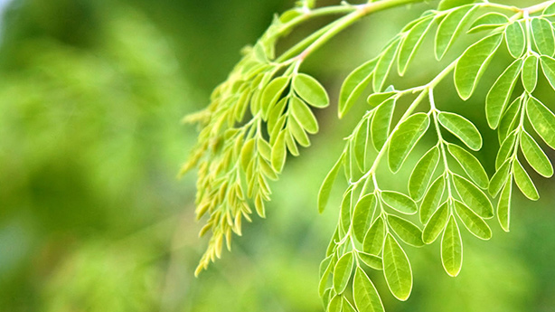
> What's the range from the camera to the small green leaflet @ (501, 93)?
24.2 centimeters
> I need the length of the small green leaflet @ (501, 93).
1.5 centimeters
